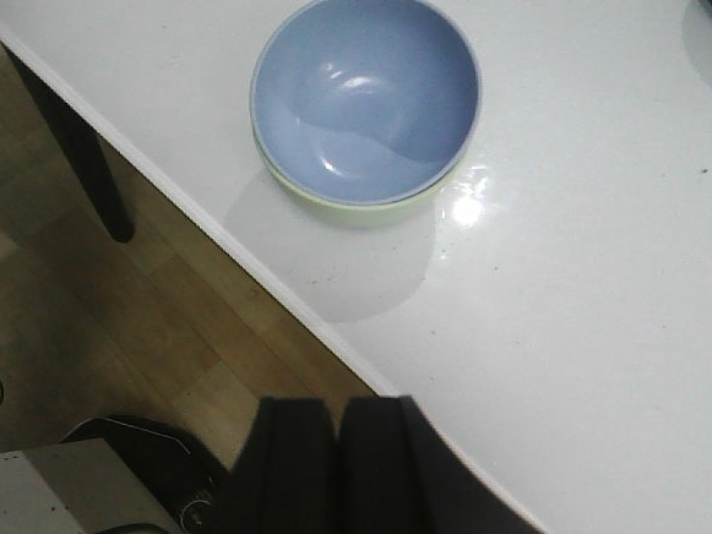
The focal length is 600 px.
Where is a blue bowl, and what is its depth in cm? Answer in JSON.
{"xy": [367, 86], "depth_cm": 40.9}
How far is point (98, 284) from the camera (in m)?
1.18
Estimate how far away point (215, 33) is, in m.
0.48
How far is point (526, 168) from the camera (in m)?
0.42
